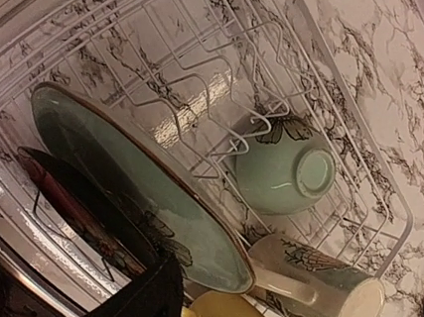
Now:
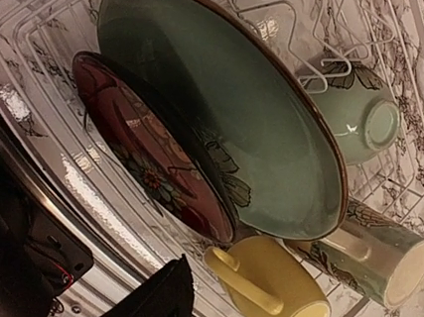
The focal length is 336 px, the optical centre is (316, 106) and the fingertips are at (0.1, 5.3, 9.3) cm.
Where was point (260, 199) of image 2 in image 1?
[197, 259]
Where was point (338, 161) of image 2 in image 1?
[229, 235]
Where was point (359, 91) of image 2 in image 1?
[288, 144]
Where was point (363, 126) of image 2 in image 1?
[295, 176]
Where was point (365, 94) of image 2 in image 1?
[294, 146]
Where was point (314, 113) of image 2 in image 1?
[196, 199]
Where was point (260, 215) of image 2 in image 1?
[202, 273]
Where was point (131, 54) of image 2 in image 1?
[63, 144]
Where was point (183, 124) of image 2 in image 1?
[104, 205]
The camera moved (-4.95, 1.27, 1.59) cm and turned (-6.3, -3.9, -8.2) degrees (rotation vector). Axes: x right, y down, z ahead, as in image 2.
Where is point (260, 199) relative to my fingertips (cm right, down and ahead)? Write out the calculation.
Same point in image 1: (197, 259)
Lens distortion: too large to triangulate
Depth by eye ≈ 23.0 cm
Right of the camera ≈ -4.0 cm
Down from the camera ≈ 6.6 cm
Offset = (right, down, depth) − fingertips = (-4.0, 6.6, 23.0) − (0.1, 5.3, 9.3) = (-4.1, 1.3, 13.7) cm
Between the fingers? no
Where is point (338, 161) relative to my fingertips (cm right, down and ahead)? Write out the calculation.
Same point in image 1: (229, 235)
Lens distortion: too large to triangulate
Depth by eye ≈ 14.2 cm
Right of the camera = (x − centre x) × depth / focal length = (338 − 316) × 14.2 / 336 = 0.9 cm
Down from the camera = (y − centre y) × depth / focal length = (161 − 106) × 14.2 / 336 = 2.3 cm
Offset = (right, down, depth) − fingertips = (0.9, 2.3, 14.2) − (0.1, 5.3, 9.3) = (0.8, -3.0, 4.9) cm
Between the fingers? no
